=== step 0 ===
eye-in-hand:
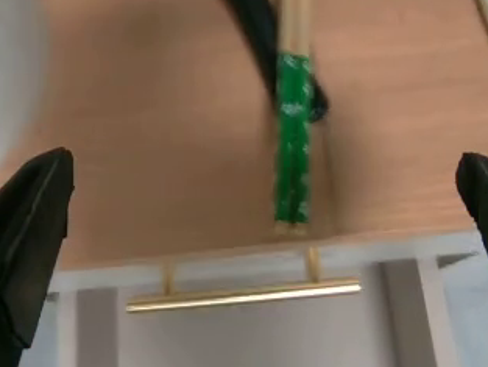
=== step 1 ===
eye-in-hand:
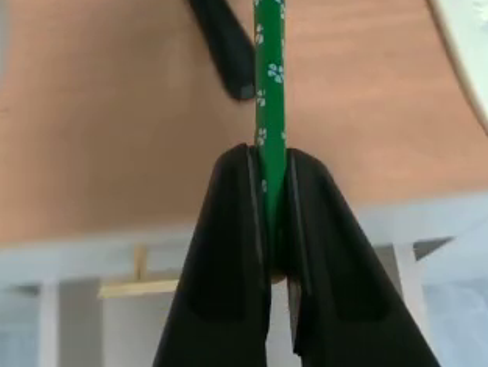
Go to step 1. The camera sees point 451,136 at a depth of 24.6 cm.
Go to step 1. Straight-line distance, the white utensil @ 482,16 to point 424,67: 3.8 cm.
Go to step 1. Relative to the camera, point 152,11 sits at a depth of 28.2 cm.
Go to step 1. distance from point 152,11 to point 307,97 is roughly 10.1 cm
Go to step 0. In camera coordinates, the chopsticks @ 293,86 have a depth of 23.3 cm.
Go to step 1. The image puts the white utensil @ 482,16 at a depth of 25.9 cm.
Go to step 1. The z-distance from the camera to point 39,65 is 27.1 cm.
